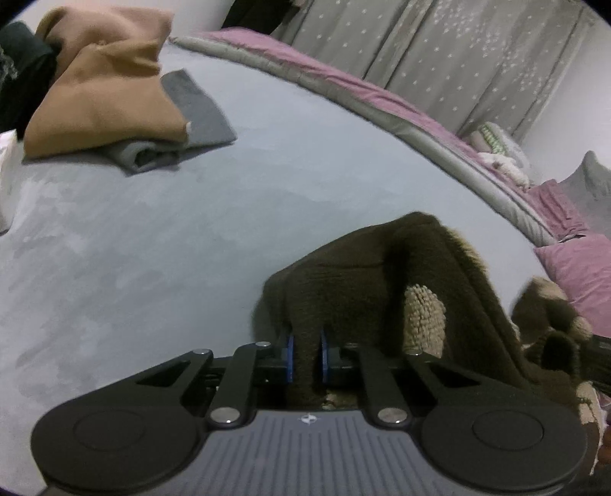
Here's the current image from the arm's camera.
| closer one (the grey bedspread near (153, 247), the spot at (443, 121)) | the grey bedspread near (153, 247) |
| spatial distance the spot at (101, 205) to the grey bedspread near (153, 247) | 7.6 centimeters |
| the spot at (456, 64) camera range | 157.9 centimeters |
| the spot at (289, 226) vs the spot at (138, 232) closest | the spot at (138, 232) |
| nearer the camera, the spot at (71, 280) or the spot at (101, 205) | the spot at (71, 280) |
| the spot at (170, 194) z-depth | 25.3 centimeters |
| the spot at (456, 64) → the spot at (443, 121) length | 52.0 centimeters |
